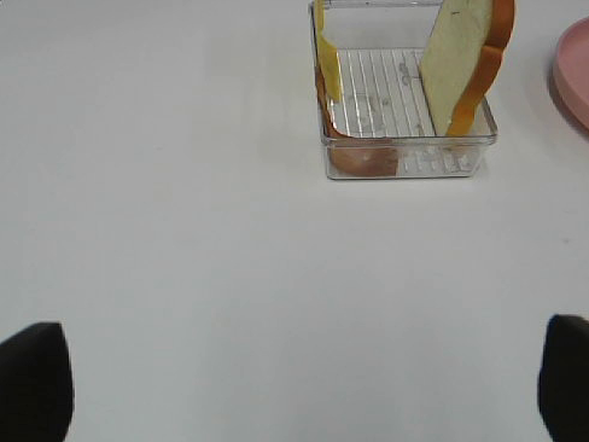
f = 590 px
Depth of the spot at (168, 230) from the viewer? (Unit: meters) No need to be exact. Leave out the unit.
0.44

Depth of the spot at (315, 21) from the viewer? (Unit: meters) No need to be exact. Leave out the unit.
0.51

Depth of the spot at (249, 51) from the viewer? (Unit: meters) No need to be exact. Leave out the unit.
0.58

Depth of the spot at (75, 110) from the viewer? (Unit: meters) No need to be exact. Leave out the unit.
0.52

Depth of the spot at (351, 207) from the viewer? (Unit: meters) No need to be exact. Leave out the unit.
0.46

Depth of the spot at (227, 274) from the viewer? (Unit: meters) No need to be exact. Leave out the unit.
0.42

